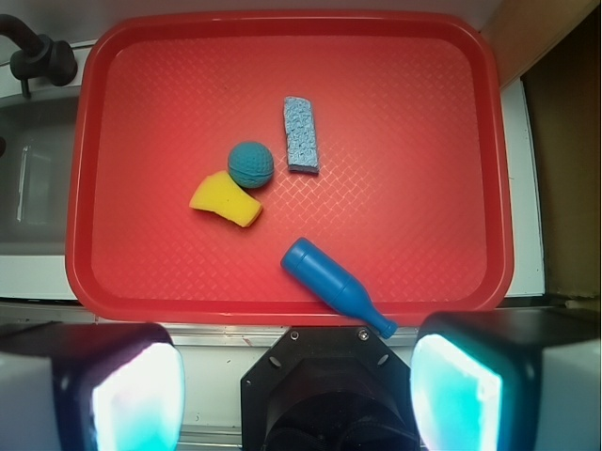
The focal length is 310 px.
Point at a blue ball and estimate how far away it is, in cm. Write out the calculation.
Location: (251, 164)
Endpoints: (251, 141), (251, 188)
Apparent span = 188 - 141 = 47 px
Actual span ≈ 4.3 cm
Distance = focal length · actual span / apparent span = 310 · 4.3 / 47 = 28.4 cm
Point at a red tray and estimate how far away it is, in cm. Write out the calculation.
Location: (281, 23)
Endpoints: (72, 166), (506, 170)
Apparent span = √((506 - 72)² + (170 - 166)²) = 434 px
Actual span ≈ 41.6 cm
Distance = focal length · actual span / apparent span = 310 · 41.6 / 434 = 29.7 cm
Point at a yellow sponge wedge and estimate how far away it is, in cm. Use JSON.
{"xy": [224, 199], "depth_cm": 27.1}
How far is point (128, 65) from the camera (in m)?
0.32
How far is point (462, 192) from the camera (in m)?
0.29
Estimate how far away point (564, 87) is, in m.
0.26
